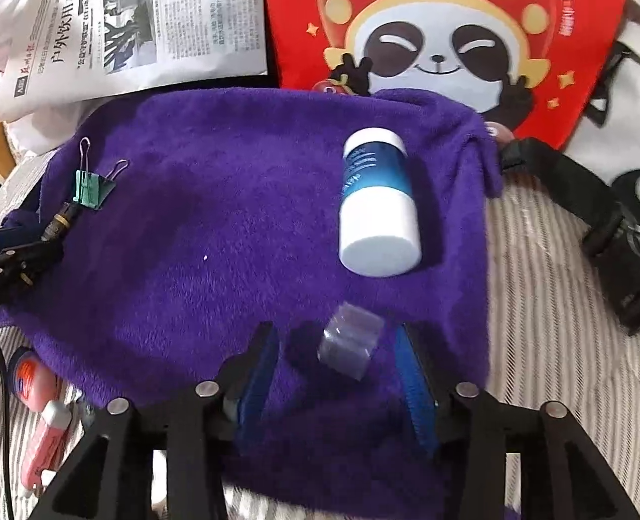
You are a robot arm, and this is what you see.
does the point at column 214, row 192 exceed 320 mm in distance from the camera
No
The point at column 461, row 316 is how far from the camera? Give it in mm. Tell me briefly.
I'd estimate 112 mm.
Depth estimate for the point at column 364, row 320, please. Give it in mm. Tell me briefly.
114 mm from the camera.
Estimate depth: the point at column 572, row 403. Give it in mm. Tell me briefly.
I'd estimate 107 mm.
